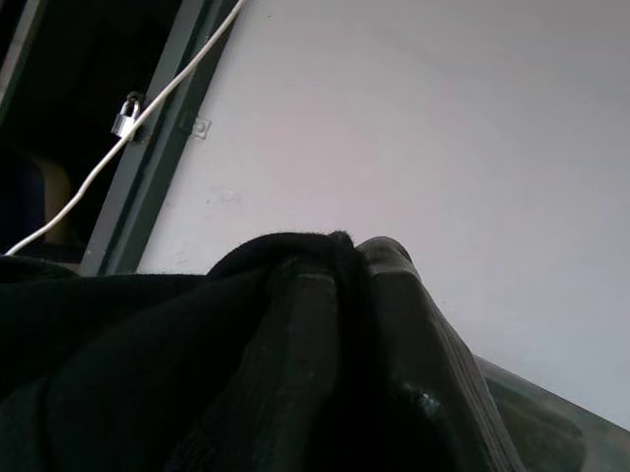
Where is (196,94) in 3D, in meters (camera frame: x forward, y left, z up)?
(0.664, 0.198, 0.227)

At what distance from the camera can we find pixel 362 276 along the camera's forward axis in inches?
3.20

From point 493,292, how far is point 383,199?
7.19 inches

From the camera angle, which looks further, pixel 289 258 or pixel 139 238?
pixel 139 238

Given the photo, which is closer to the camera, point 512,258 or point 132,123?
point 512,258

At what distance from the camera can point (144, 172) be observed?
2.222ft

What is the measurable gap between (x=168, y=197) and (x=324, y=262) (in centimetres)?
65.6

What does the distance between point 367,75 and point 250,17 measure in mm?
232

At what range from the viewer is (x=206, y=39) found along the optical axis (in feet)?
2.144

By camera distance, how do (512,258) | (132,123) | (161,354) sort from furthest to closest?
(132,123), (512,258), (161,354)

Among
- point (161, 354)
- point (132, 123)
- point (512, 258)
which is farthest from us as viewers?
point (132, 123)

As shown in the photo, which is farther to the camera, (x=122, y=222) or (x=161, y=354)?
(x=122, y=222)

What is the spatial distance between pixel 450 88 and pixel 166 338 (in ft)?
1.782

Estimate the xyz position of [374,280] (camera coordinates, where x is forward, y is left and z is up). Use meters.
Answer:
(0.075, -0.011, -0.009)

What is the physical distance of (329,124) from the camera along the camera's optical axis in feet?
1.922

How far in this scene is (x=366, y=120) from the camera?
56.6 centimetres

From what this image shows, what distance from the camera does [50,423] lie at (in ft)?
0.226

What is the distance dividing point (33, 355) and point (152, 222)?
647mm

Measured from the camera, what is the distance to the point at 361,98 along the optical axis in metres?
0.571

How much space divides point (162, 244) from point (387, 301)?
0.667 m

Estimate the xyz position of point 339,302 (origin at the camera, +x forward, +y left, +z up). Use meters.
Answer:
(0.076, -0.005, -0.014)

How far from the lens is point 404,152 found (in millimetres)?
543

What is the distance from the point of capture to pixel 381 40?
0.568m
